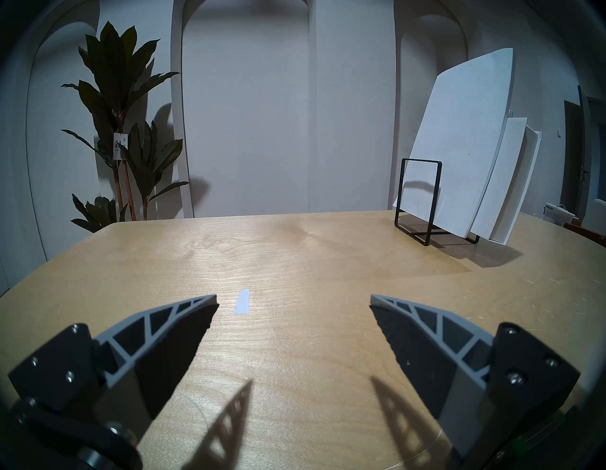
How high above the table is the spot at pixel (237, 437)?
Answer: 0.0 cm
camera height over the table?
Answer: 14.8 cm
